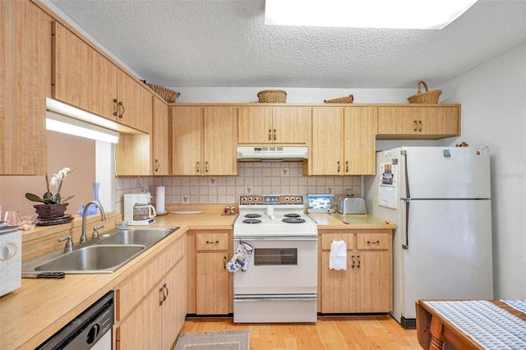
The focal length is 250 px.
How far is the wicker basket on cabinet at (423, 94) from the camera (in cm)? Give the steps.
Endpoints: (407, 97), (439, 97)
True size ≈ 35.4 cm
Size in the image = 439 - 407 = 32 px
Depth = focal length × true size / size in the image = 250 × 35.4 / 32 = 276.6 cm
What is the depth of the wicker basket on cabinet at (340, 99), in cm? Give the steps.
Endpoints: (323, 100), (354, 99)
True size ≈ 34.6 cm
Size in the image = √((354 - 323)² + (100 - 99)²) = 31 px
Depth = focal length × true size / size in the image = 250 × 34.6 / 31 = 279.0 cm
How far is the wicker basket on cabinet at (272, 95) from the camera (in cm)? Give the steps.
Endpoints: (257, 96), (286, 96)
True size ≈ 33.0 cm
Size in the image = 286 - 257 = 29 px
Depth = focal length × true size / size in the image = 250 × 33.0 / 29 = 284.5 cm
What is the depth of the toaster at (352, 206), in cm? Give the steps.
Endpoints: (337, 205), (366, 205)
True size ≈ 33.3 cm
Size in the image = 366 - 337 = 29 px
Depth = focal length × true size / size in the image = 250 × 33.3 / 29 = 287.1 cm
